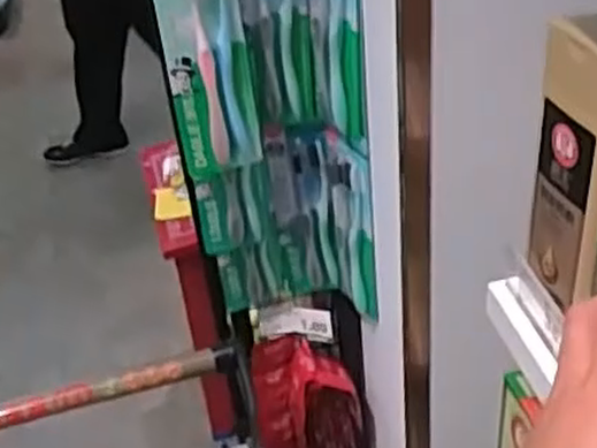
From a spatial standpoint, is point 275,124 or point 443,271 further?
point 275,124

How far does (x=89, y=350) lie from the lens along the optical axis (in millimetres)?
2286

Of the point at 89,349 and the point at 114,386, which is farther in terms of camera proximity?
the point at 89,349

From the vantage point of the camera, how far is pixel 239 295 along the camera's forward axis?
3.299 ft

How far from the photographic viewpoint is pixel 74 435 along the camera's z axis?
2.247 m

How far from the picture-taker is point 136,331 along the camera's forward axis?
2.316 metres

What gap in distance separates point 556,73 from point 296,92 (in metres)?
0.366

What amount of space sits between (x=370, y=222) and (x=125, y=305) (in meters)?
1.563

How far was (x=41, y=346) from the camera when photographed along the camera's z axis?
232.8cm

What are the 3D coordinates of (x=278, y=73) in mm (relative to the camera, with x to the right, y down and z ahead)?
(-18, -142, 840)

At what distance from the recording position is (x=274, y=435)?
44.73 inches

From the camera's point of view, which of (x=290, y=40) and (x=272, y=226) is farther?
(x=272, y=226)

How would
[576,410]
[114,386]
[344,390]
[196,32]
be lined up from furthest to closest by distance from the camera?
[344,390] > [114,386] > [196,32] > [576,410]

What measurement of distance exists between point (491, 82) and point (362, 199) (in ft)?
0.847

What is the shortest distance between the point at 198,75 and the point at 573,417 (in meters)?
0.493

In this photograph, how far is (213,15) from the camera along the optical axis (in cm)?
75.5

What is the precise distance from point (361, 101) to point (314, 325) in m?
0.328

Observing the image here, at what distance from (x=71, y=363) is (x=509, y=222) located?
5.755 feet

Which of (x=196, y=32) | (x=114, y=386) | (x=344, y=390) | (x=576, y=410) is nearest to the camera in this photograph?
(x=576, y=410)

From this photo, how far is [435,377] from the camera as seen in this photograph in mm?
866

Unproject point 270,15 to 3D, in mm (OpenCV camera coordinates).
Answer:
(-25, -189, 812)

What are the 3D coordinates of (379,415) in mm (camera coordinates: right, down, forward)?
(105, 249, 1147)

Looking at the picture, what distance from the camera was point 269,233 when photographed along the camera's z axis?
938 millimetres
